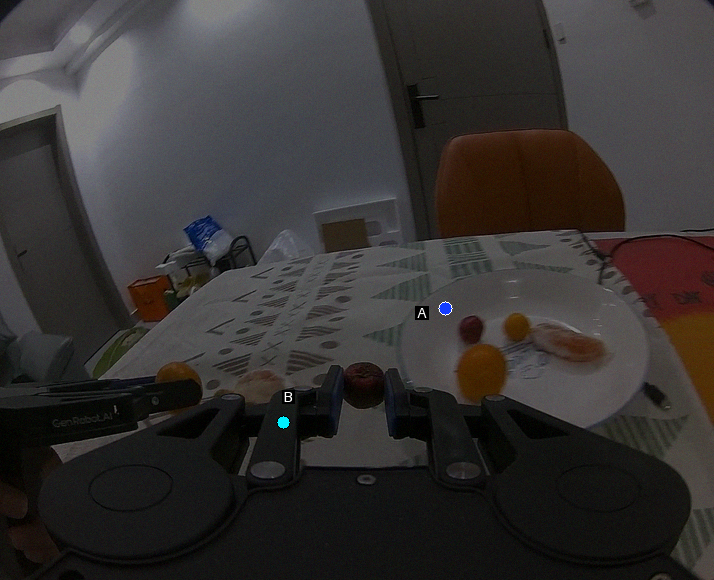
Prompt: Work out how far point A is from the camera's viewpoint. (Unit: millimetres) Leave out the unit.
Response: 307

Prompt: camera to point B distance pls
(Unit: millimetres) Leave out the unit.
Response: 75

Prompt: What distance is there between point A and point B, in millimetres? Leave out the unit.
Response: 251

